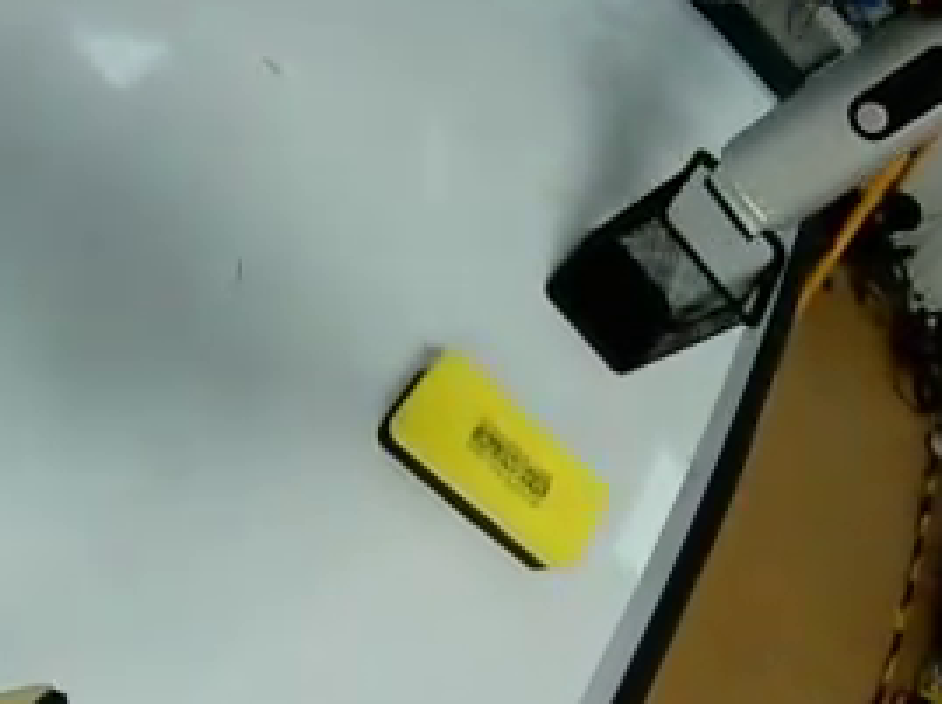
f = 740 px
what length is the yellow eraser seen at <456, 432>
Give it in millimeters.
Roughly 111 millimetres
